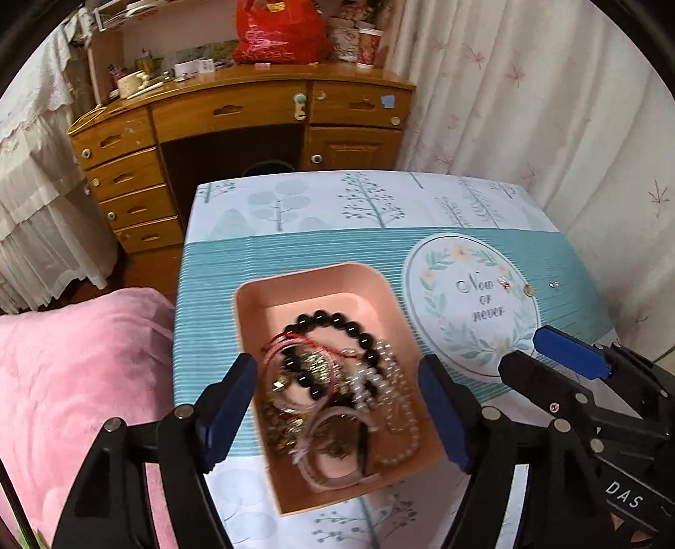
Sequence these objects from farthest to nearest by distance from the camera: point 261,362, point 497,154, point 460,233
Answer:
point 497,154, point 460,233, point 261,362

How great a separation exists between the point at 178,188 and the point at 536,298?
110.1 centimetres

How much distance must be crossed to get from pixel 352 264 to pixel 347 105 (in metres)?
0.72

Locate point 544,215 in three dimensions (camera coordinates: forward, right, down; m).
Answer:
(0.447, 0.448, -0.136)

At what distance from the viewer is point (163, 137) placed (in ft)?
2.10

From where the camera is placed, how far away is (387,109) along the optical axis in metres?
0.76

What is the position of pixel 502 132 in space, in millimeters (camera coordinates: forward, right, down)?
(516, 415, -366)

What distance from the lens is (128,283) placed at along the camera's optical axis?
0.93m

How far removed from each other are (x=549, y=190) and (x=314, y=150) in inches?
28.29

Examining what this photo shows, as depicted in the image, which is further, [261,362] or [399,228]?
[399,228]

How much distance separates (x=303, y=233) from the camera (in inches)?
12.27

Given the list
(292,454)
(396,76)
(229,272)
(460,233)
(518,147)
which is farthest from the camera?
(396,76)

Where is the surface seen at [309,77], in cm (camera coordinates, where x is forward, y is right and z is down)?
(62.9, -8.0, -57.9)

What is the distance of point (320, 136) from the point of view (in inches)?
31.68

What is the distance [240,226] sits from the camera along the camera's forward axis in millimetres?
309

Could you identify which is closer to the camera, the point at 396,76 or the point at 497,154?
the point at 497,154

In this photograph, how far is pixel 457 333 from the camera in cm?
25.5

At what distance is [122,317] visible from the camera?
347 millimetres

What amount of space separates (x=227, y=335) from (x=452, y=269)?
262 millimetres

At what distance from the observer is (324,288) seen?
0.821 ft

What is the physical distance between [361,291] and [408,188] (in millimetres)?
226

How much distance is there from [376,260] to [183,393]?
0.24 m

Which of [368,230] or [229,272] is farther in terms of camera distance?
[368,230]
